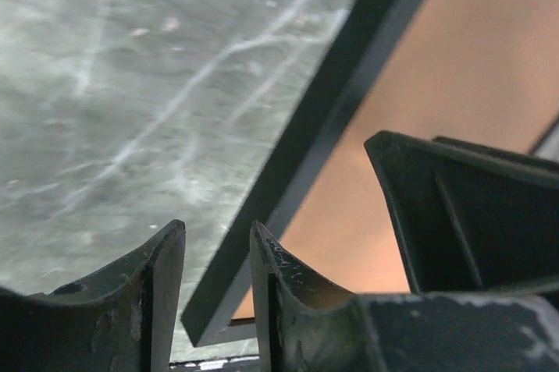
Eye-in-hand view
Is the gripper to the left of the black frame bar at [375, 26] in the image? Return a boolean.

true

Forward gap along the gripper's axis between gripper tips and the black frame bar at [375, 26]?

roughly 0.086m

